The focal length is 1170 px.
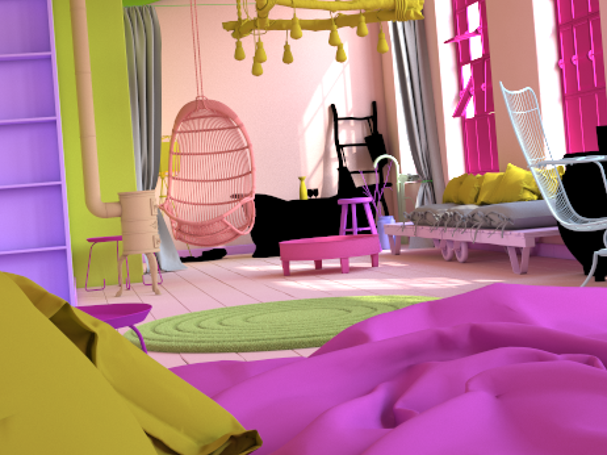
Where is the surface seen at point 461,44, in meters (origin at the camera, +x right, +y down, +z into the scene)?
(1.67, -1.93, 12.21)

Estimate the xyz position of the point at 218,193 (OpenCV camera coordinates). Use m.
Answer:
(-1.03, -0.41, 14.14)

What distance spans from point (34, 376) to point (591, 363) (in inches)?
51.9

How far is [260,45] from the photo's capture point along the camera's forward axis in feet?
31.1

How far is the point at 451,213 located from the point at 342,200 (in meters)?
2.49

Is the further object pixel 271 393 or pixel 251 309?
pixel 251 309

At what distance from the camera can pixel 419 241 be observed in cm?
1254

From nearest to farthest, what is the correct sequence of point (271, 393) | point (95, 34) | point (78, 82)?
point (271, 393) → point (78, 82) → point (95, 34)

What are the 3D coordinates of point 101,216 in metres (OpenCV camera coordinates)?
(-1.60, -0.09, 9.26)

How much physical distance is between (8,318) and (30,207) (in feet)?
25.3

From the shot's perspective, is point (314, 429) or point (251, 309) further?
point (251, 309)

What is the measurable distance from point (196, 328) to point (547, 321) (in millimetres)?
3784

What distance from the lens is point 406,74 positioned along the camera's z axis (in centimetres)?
1255

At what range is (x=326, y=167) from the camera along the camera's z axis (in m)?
14.4

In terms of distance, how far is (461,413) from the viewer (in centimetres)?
174

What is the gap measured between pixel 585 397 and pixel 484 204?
824 cm

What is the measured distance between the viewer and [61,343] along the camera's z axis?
1210 mm

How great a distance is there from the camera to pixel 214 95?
14110mm

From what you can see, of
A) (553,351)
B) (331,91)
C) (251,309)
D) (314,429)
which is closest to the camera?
(314,429)

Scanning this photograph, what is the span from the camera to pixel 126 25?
39.6 feet

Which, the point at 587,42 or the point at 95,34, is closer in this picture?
the point at 587,42

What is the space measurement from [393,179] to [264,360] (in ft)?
39.9

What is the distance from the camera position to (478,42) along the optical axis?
40.7ft
